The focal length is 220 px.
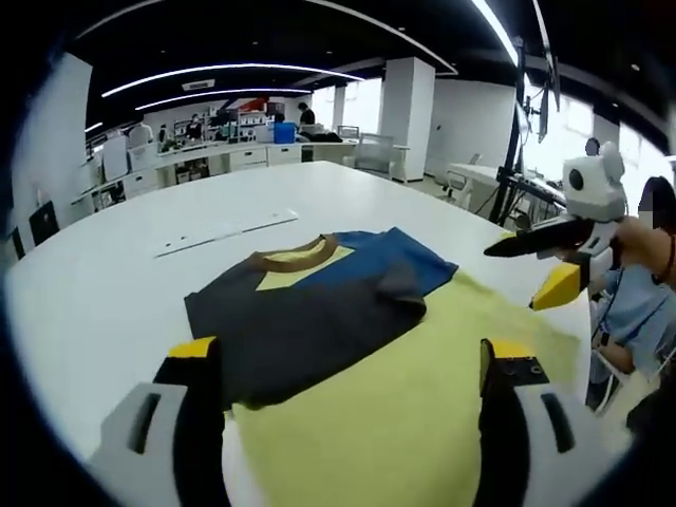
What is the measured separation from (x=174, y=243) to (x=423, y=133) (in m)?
4.560

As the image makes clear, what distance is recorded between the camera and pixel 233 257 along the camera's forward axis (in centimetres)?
30.6

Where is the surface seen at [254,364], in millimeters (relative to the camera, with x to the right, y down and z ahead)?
(-80, 98, 158)

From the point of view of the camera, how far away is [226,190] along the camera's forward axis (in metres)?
0.585

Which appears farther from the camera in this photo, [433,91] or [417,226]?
[433,91]

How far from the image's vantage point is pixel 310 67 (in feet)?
12.888

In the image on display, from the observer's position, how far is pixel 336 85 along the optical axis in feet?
16.721

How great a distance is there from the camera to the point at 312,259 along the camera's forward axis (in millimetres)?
309

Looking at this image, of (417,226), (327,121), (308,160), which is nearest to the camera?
(417,226)

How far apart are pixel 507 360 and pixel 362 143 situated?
2.909 meters

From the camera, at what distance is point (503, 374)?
6.4 cm

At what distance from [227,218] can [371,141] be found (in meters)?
2.578

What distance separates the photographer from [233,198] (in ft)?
1.736

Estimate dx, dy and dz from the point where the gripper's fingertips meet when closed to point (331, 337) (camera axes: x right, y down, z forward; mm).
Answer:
(-14, 33, 74)

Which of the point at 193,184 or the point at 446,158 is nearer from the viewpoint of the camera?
the point at 193,184

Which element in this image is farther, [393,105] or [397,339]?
[393,105]

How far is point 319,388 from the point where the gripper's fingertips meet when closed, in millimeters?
71

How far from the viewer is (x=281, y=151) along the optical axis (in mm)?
2140

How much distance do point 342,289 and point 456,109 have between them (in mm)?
4985

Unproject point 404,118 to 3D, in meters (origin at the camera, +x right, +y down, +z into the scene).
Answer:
(1.046, -2.442, 3.593)

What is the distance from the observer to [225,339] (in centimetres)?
17.7

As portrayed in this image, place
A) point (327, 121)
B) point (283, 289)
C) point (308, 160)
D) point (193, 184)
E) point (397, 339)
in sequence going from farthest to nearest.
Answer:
point (327, 121) > point (308, 160) > point (193, 184) > point (283, 289) > point (397, 339)

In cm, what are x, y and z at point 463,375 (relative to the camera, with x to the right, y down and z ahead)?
(10.7, 11.8, 16.4)

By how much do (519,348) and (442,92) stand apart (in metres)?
5.332

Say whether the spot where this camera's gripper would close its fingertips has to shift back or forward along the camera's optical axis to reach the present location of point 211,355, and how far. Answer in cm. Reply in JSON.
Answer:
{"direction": "back", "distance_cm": 4.7}

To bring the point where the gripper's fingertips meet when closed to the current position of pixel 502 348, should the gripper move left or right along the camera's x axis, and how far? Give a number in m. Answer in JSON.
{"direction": "right", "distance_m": 0.079}

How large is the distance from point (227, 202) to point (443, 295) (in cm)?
51.9
